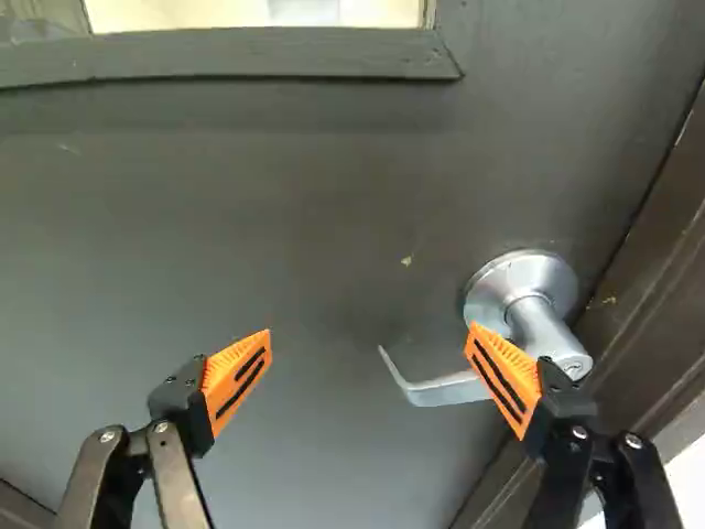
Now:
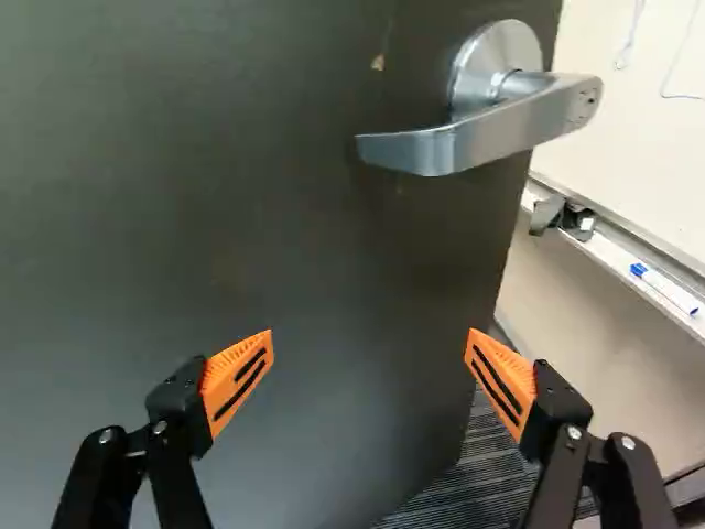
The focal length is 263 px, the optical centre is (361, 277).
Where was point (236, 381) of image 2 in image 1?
on the gripper
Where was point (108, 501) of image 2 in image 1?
on the gripper
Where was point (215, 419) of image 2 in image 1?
on the gripper
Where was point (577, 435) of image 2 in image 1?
on the gripper
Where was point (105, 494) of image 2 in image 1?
on the gripper
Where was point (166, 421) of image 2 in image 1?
on the gripper
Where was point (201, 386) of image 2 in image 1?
on the gripper
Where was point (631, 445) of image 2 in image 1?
on the gripper
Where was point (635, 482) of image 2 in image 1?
on the gripper
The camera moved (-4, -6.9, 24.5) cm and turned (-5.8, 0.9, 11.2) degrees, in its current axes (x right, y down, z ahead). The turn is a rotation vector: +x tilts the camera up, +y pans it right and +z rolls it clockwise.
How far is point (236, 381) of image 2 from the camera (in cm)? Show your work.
Match in image 1: it moves with the camera, so can't triangulate
Depth by eye ≈ 14.6 cm
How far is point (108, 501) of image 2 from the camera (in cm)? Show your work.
Match in image 1: it moves with the camera, so can't triangulate
Depth by eye ≈ 8.5 cm
